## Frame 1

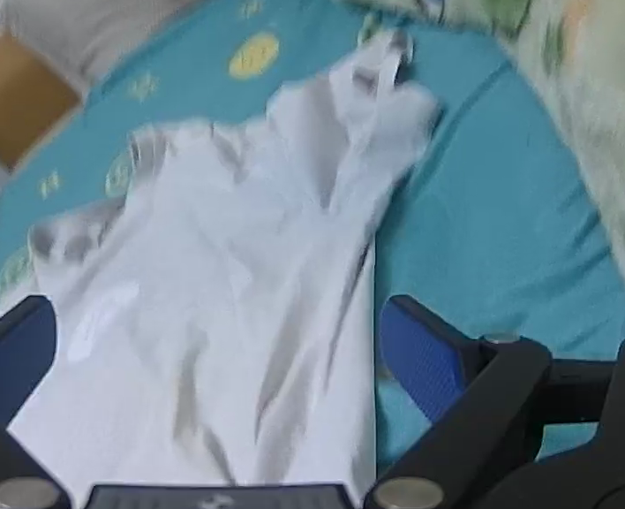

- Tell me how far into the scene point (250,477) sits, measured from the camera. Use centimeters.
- 34.6 centimetres
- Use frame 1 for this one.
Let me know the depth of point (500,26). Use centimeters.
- 44.7 centimetres
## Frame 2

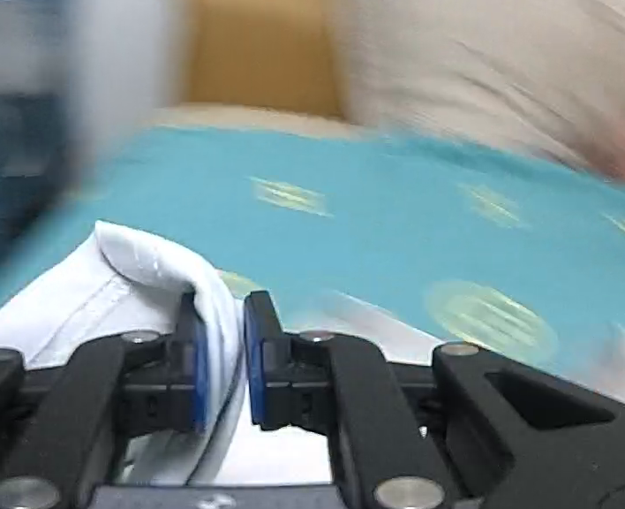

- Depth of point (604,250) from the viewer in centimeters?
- 58.7 centimetres
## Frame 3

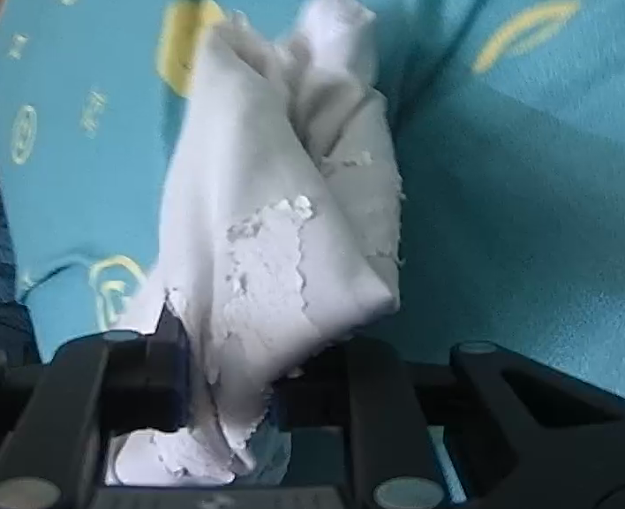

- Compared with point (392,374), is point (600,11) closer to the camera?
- No
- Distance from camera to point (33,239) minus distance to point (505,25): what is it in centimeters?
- 40.0 centimetres
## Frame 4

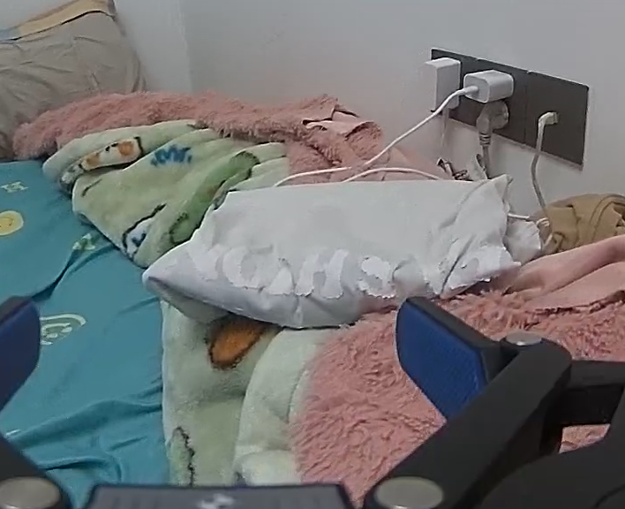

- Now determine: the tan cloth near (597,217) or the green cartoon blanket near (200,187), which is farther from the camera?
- The green cartoon blanket
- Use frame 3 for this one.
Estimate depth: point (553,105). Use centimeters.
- 21.3 centimetres
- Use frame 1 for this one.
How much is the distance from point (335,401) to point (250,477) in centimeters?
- 6.3 centimetres
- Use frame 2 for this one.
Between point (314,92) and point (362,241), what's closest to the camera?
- Point (362,241)
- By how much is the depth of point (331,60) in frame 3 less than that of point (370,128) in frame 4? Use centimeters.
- 57.3 centimetres
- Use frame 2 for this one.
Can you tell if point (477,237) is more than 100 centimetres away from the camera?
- No
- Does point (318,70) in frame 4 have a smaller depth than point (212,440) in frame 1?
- No
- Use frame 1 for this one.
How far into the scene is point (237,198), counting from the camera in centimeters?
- 53.3 centimetres
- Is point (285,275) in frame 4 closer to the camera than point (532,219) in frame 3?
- No
